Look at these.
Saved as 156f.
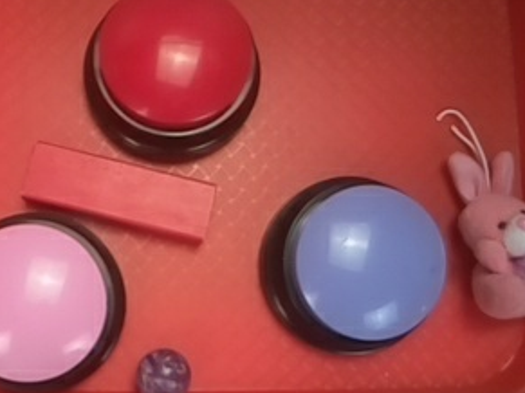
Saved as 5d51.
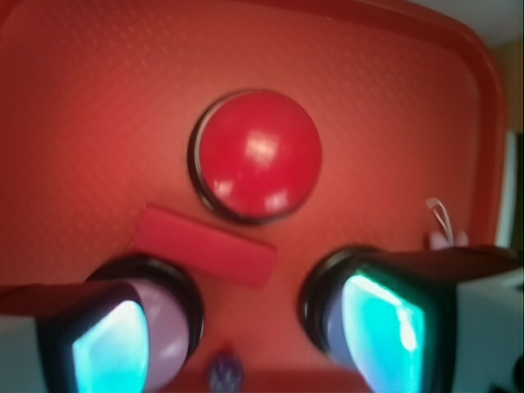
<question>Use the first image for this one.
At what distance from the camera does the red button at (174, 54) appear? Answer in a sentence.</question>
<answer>The depth of the red button at (174, 54) is 11 inches.</answer>
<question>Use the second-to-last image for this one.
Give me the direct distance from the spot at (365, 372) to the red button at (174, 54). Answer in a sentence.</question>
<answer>The segment joining the spot at (365, 372) and the red button at (174, 54) has a length of 7 inches.</answer>
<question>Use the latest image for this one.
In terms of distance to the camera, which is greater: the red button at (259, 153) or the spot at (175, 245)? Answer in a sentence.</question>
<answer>Between the red button at (259, 153) and the spot at (175, 245), the one lying at greater depth is the spot at (175, 245).</answer>
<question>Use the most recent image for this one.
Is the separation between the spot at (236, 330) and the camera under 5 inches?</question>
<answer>no</answer>
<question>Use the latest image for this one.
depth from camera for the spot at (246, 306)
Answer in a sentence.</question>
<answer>The depth of the spot at (246, 306) is 8 inches.</answer>
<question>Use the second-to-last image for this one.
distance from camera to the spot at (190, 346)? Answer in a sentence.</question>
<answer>The spot at (190, 346) is at a depth of 11 inches.</answer>
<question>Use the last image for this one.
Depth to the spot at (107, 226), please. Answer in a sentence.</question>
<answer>The camera is separated from the spot at (107, 226) by 7 inches.</answer>
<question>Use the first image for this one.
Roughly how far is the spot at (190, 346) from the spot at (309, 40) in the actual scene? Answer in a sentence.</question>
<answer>The vector from the spot at (190, 346) to the spot at (309, 40) has a length of 7 inches.</answer>
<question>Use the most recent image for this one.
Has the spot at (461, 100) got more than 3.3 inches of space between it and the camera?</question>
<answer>yes</answer>
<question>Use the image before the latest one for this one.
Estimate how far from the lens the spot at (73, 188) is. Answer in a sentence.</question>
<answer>The depth of the spot at (73, 188) is 11 inches.</answer>
